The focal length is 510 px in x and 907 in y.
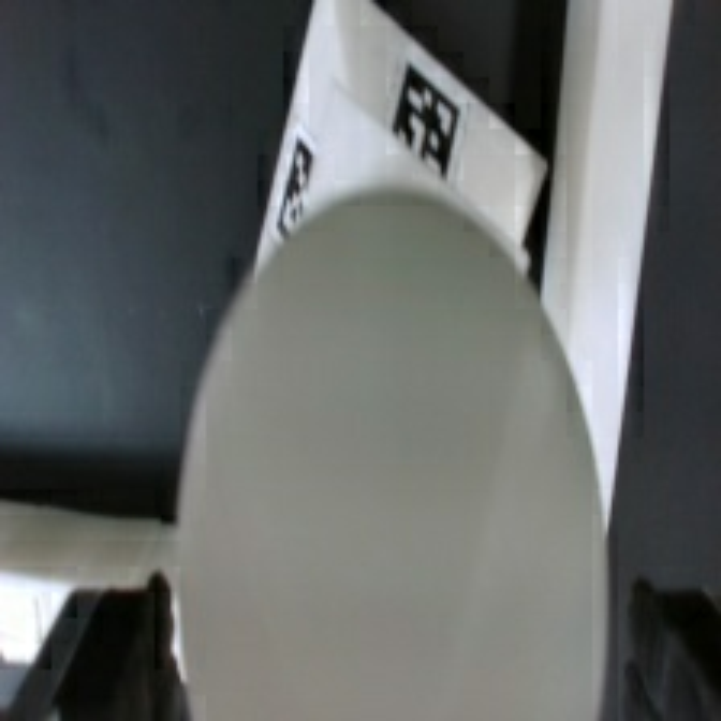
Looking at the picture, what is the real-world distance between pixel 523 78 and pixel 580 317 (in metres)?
0.053

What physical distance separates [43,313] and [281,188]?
10.3 cm

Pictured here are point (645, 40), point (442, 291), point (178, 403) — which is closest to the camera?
point (442, 291)

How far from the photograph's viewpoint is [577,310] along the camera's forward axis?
166 mm

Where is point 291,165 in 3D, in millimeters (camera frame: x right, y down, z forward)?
(-27, -38, 183)

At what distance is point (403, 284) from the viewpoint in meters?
0.074

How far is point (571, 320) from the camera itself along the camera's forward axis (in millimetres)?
168

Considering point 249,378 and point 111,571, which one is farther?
point 111,571

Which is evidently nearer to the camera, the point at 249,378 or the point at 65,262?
the point at 249,378

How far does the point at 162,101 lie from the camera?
18.8 cm

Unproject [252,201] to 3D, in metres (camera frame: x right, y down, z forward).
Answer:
(-0.043, -0.033, 0.193)

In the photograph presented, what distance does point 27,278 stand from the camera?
0.661 ft

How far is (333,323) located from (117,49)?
0.497 feet

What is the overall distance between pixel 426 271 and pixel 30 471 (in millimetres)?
210

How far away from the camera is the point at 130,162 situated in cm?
19.2

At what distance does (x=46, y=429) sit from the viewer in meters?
0.212

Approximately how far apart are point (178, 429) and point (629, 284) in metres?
0.171

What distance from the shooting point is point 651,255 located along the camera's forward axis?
193mm

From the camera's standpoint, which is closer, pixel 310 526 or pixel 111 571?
pixel 310 526

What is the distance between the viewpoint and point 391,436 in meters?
0.078

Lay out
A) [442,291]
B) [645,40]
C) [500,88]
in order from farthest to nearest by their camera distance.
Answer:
1. [500,88]
2. [645,40]
3. [442,291]

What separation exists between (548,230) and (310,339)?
5.48 inches

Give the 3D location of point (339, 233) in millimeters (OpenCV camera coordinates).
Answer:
(-4, -10, 73)
